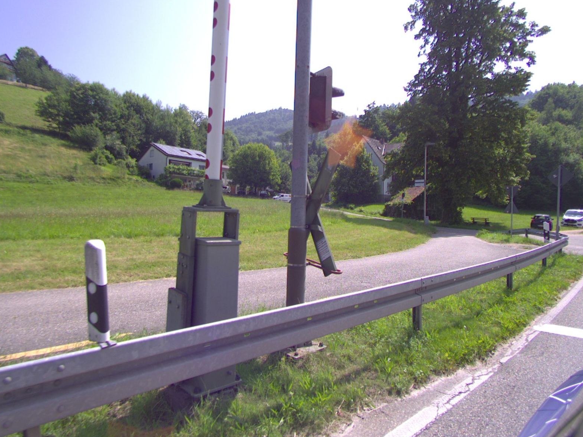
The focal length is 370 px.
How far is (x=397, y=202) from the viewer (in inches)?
1934

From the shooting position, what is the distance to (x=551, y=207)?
229 ft

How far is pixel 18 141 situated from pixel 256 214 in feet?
213

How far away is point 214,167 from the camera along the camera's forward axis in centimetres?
297

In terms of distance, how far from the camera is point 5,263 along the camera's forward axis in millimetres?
6409

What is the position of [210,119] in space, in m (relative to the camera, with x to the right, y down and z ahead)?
(-0.66, -0.77, 2.92)

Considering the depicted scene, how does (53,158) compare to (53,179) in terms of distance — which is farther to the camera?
(53,158)

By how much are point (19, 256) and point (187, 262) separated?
3349mm

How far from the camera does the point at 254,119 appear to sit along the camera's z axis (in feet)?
9.96

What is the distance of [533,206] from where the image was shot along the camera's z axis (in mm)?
70318

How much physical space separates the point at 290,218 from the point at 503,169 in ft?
96.1

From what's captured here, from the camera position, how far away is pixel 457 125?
3586 cm

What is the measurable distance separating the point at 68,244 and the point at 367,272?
7.20 metres

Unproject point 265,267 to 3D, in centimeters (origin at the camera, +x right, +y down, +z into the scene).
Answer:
(-60, 105, 827)

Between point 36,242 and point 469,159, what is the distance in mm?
37078

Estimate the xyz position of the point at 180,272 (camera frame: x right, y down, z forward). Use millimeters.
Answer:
(-2159, 1012, 7042)

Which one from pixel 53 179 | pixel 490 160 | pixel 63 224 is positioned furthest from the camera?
pixel 53 179

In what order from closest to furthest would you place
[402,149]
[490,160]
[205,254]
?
[205,254] < [490,160] < [402,149]

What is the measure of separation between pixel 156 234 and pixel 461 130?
3709 centimetres

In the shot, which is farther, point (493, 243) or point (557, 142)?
point (557, 142)

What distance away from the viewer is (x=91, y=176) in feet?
188

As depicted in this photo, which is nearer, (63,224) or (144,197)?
(63,224)

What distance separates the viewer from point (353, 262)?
9.56 metres
